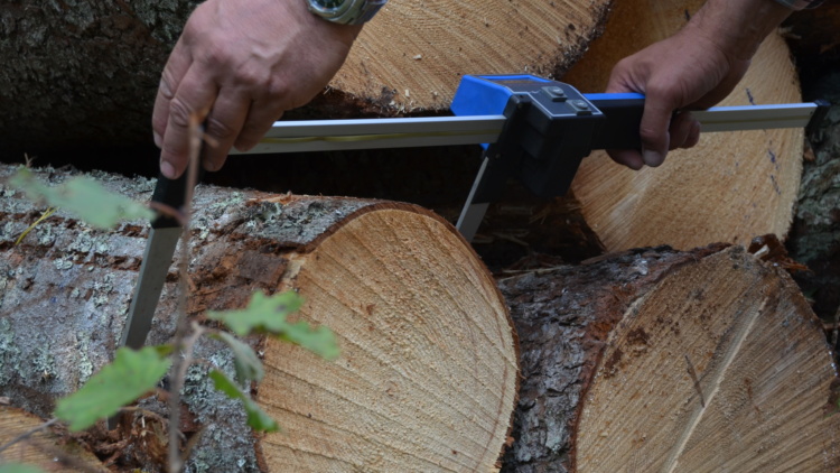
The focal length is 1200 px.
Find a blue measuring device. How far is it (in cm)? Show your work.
Pixel: (521, 133)
Endpoints: (248, 151), (826, 107)
Span in the image = √((826 − 248)² + (151 − 107)²) = 580 px
Real span ≈ 53.8 cm
Distance from the camera = focal length × real span ÷ span in the image = 1200 × 53.8 ÷ 580 = 111.3 cm
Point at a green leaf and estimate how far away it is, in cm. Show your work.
Pixel: (83, 200)
Endpoints: (9, 179), (152, 216)
Span in the image = √((152 − 9)² + (216 − 179)²) = 148 px
Real span ≈ 8.7 cm
Distance from the camera = focal length × real span ÷ span in the image = 1200 × 8.7 ÷ 148 = 70.5 cm
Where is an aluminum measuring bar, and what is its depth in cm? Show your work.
Pixel: (482, 130)
Endpoints: (231, 152), (813, 112)
Span in the image = √((813 − 231)² + (152 − 112)²) = 583 px
Real span ≈ 52.9 cm
Distance from the camera = focal length × real span ÷ span in the image = 1200 × 52.9 ÷ 583 = 108.9 cm
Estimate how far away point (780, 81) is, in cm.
159.3
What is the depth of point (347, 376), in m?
1.000
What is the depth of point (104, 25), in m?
1.231
